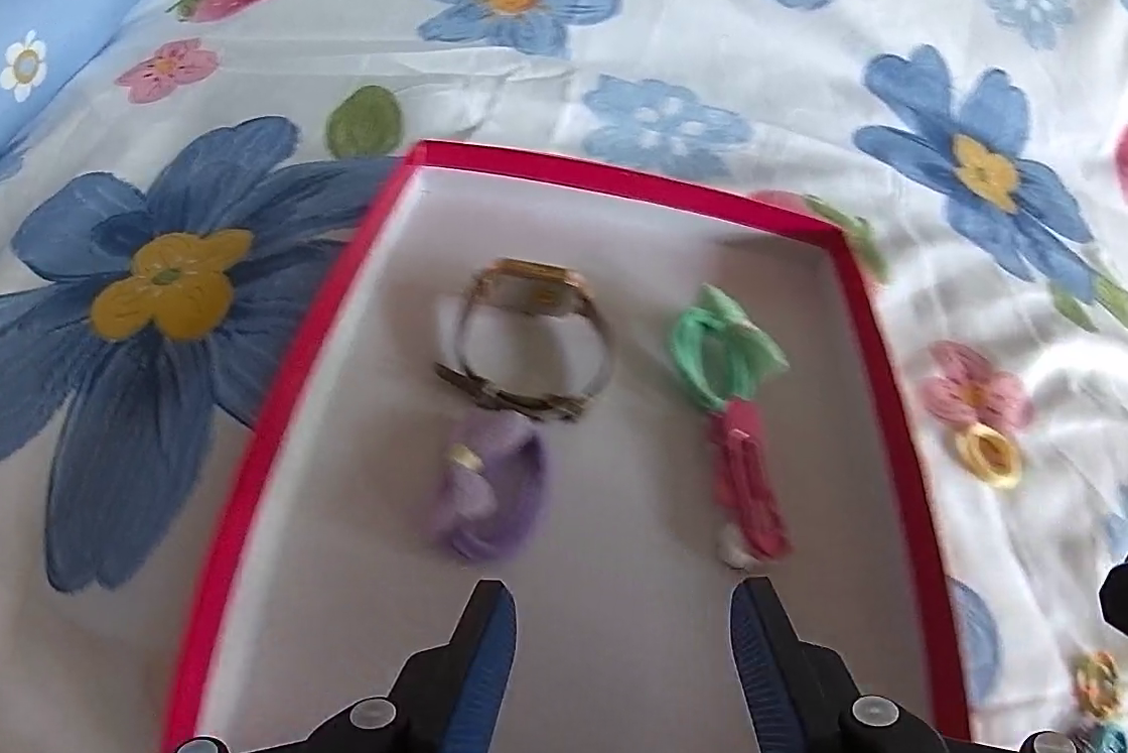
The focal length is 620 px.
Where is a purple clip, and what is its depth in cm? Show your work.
Location: (492, 499)
Endpoints: (441, 474), (544, 498)
Size in the image = sqrt((544 - 441)**2 + (498 - 474)**2) = 106 px
Physical size ~ 3.3 cm
Distance from the camera = focal length * physical size / size in the image = 620 * 3.3 / 106 = 19.3 cm
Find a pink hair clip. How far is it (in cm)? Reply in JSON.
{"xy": [749, 489], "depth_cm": 20.6}
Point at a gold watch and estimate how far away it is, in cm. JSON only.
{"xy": [538, 343], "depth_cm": 23.0}
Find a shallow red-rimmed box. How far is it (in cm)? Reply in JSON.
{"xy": [889, 406], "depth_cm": 22.7}
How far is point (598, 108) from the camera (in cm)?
36.2
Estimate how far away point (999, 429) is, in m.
0.292
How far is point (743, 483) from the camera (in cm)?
20.5
